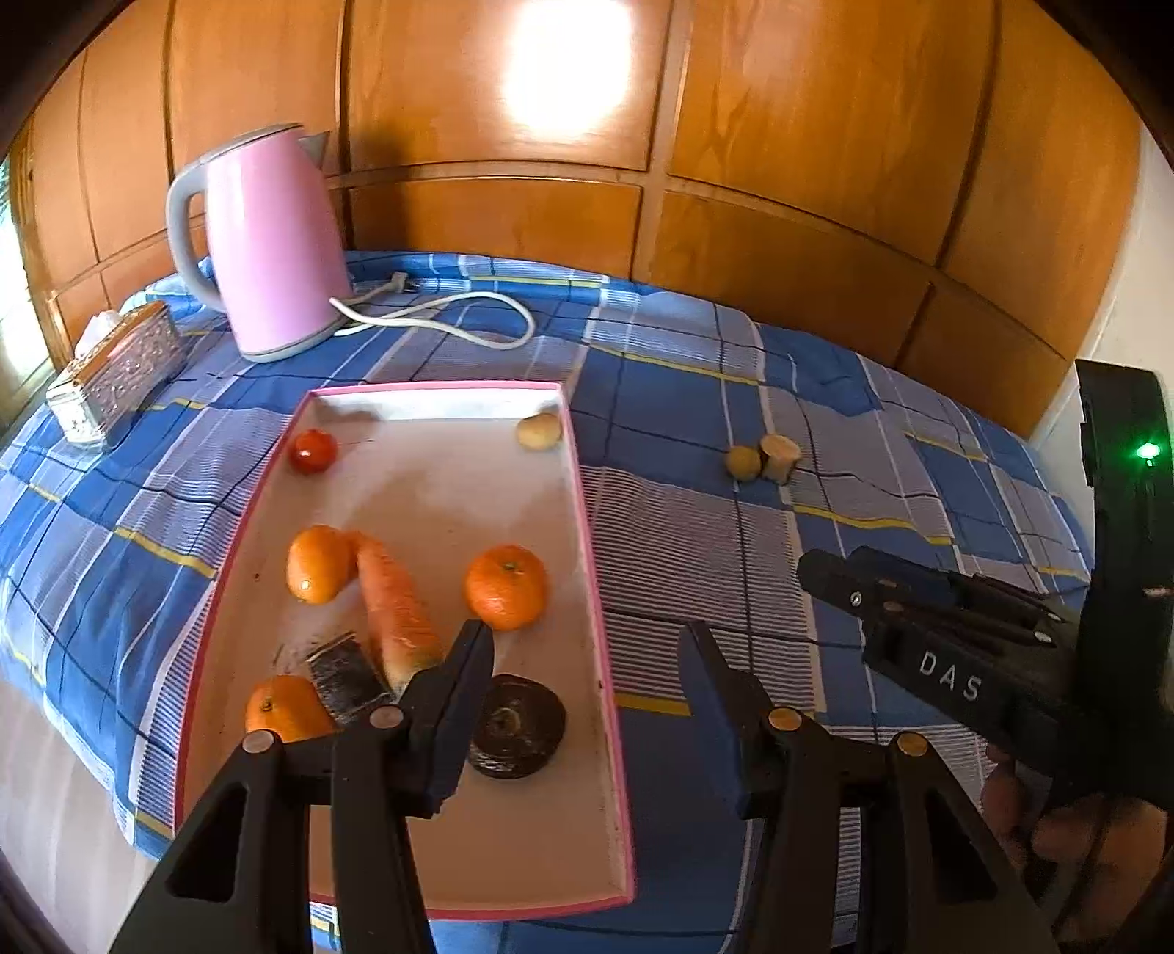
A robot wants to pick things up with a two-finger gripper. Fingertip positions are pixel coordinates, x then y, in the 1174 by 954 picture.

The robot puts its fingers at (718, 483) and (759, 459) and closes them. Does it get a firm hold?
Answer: No

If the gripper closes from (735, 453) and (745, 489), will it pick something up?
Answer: Yes

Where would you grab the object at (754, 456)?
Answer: [[719, 442], [757, 502]]

